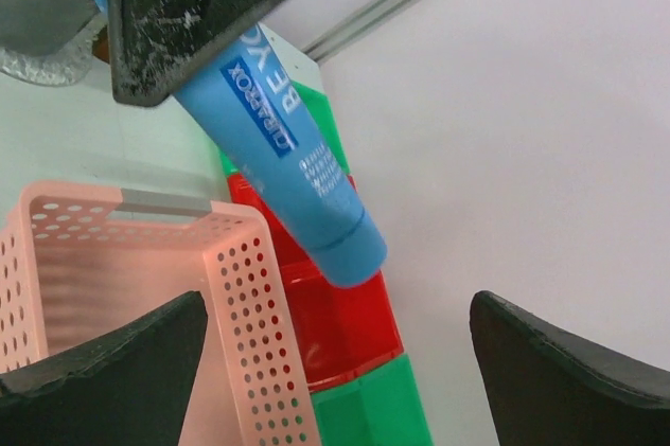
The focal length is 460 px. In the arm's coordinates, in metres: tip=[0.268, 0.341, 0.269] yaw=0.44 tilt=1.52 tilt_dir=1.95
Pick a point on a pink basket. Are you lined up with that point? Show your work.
Pink basket: pixel (84, 266)
Where the gripper would land if it went straight down: (8, 419)
Gap right in the image ≈ 0.009 m
Gap up in the image ≈ 0.116 m
Image right, in the arm's axes = (cos(yaw), sin(yaw)) = (cos(0.44), sin(0.44)) = (0.905, 0.426)
Image up, in the arm's axes = (-sin(yaw), cos(yaw)) = (-0.426, 0.905)
Move = gap right × image right + gap up × image up = 0.009 × (0.905, 0.426) + 0.116 × (-0.426, 0.905) = (-0.041, 0.109) m
New position = tip + move = (0.268, 0.341) + (-0.041, 0.109) = (0.227, 0.450) m
Length of the move = √((-0.041)² + 0.109²) = 0.116 m
Lined up (within 0.02 m)? 0.116 ≥ 0.02, so no
